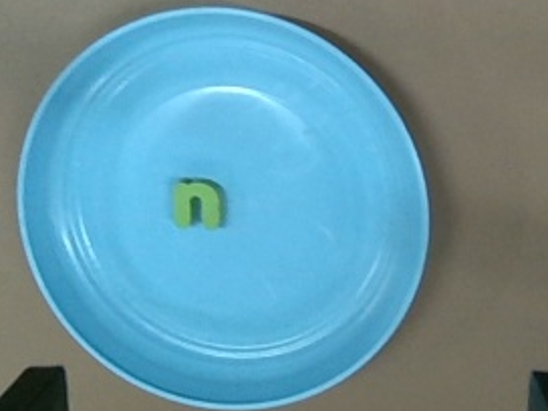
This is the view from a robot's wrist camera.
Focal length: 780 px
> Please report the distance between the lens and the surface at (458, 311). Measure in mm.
396
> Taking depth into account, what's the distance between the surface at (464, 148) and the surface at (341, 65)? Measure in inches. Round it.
3
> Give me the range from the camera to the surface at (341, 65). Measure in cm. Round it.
35
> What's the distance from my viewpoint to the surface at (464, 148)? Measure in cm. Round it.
37
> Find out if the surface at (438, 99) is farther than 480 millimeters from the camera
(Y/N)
N.
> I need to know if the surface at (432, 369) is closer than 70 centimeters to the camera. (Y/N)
Y.
